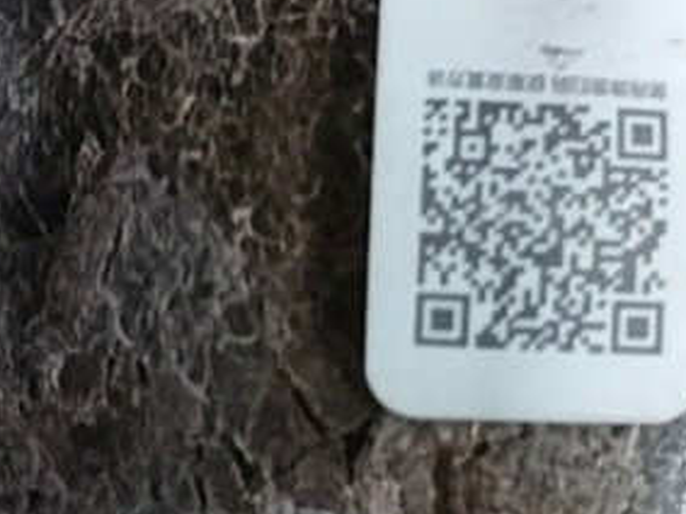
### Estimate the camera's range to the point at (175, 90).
10.9 cm

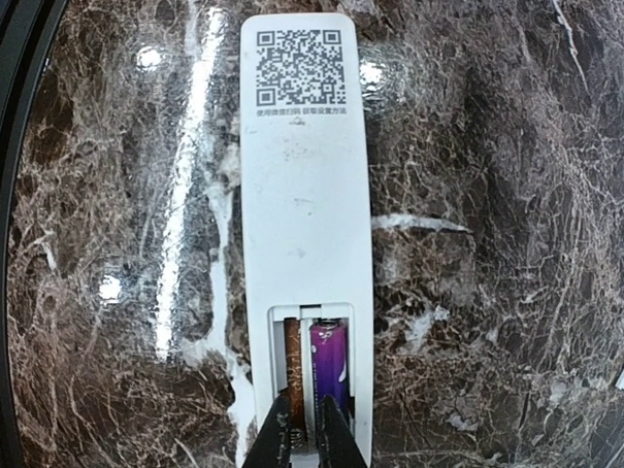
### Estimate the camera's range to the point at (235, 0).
11.4 cm

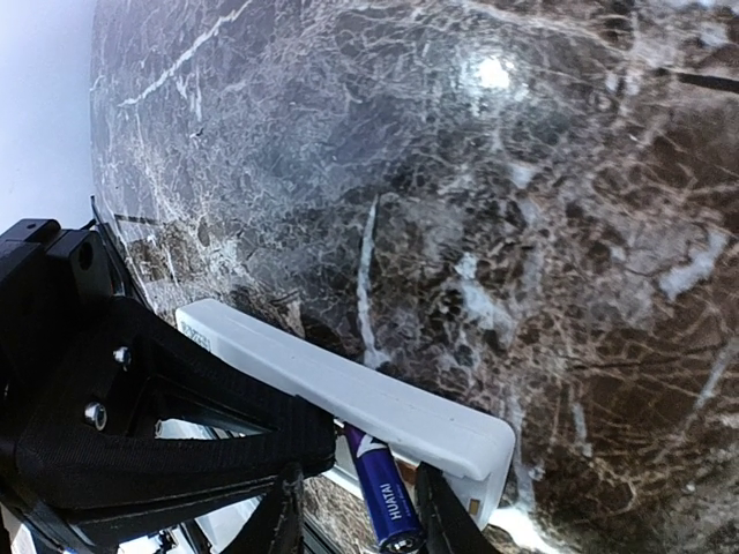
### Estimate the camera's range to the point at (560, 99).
6.2 cm

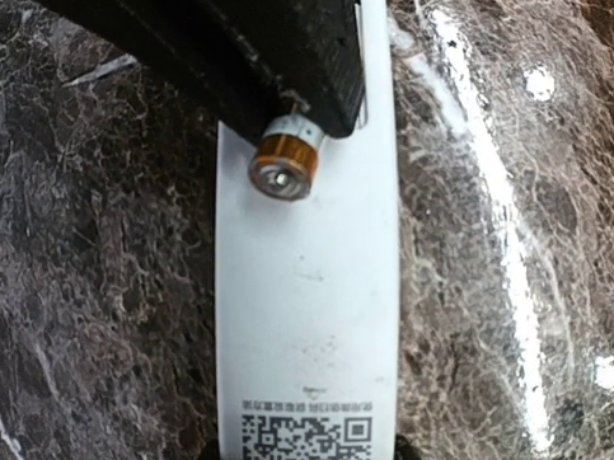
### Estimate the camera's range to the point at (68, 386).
11.0 cm

